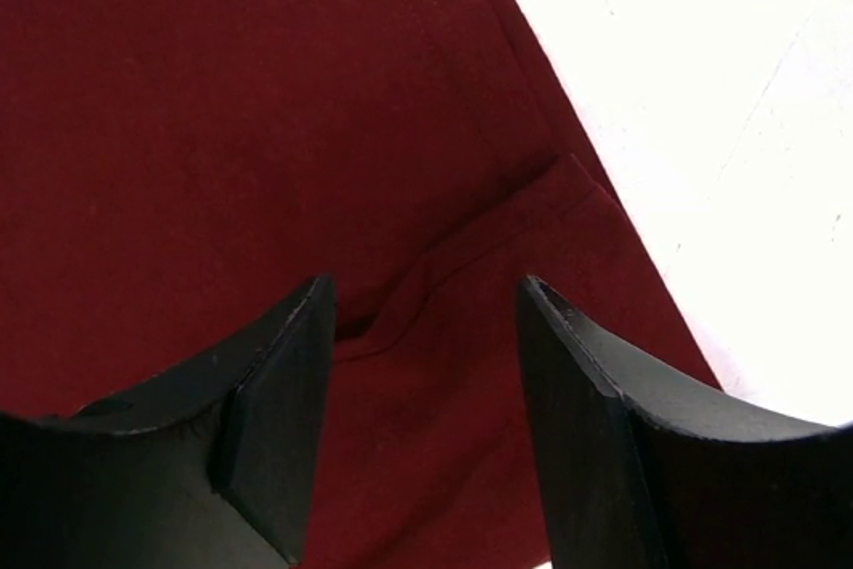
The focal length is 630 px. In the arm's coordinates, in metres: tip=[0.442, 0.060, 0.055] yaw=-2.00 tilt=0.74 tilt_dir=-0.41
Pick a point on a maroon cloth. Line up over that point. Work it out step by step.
Maroon cloth: at (222, 60)
Where the gripper would land: (427, 257)
Offset right in the picture ≈ -0.058 m
Offset up in the picture ≈ 0.057 m
Picture right, in the arm's axes = (cos(yaw), sin(yaw)) = (cos(-2.00), sin(-2.00)) = (-0.416, -0.909)
Picture up, in the arm's axes = (-sin(yaw), cos(yaw)) = (0.909, -0.416)
Move = offset right * picture right + offset up * picture up = -0.058 * (-0.416, -0.909) + 0.057 * (0.909, -0.416) = (0.076, 0.029) m
Target = tip + move = (0.442, 0.060) + (0.076, 0.029) = (0.518, 0.089) m
Distance to move = sqrt(0.076^2 + 0.029^2) = 0.081 m
Already lined up (within 0.02 m)? 0.081 >= 0.02, so no
